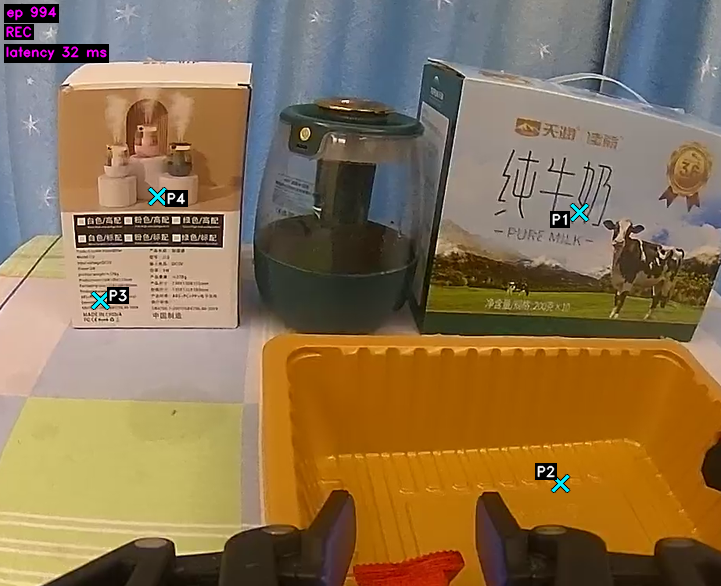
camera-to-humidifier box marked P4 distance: 0.384 m
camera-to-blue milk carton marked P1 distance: 0.424 m
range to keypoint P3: 0.409 m
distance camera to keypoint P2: 0.317 m
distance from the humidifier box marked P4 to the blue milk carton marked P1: 0.310 m
